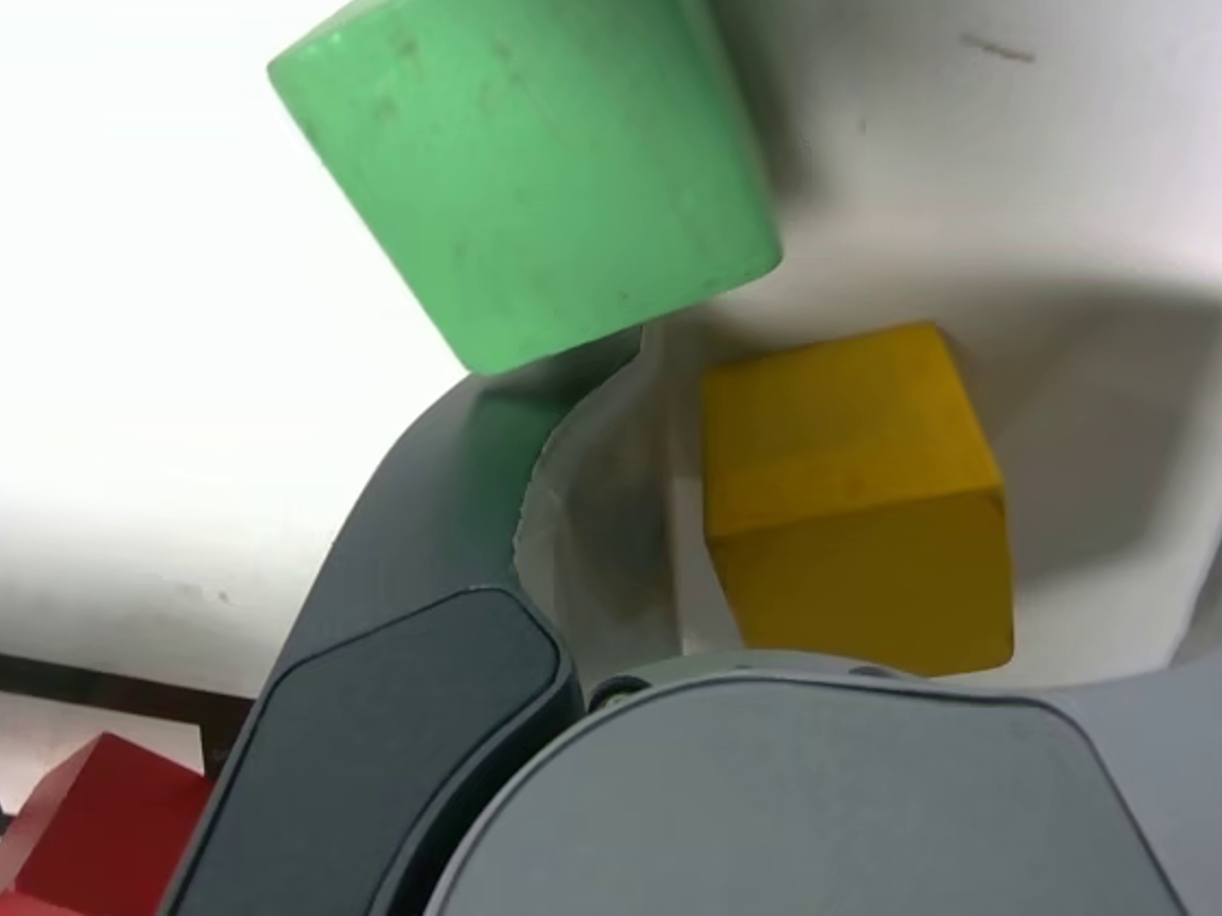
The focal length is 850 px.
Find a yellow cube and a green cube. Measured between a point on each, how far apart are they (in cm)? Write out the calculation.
Yellow cube: pixel (858, 537), depth ≈ 11.3 cm
Green cube: pixel (519, 107), depth ≈ 8.3 cm
Gap across the image ≈ 6.2 cm
Depth gap = 11.3 − 8.3 = 3.0 cm
Distance = √(gap across the image² + depth gap²) = √(6.2² + 3.0²) = 6.9 cm
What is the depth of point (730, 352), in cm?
14.5
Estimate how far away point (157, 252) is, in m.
0.137
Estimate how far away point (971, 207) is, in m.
0.128
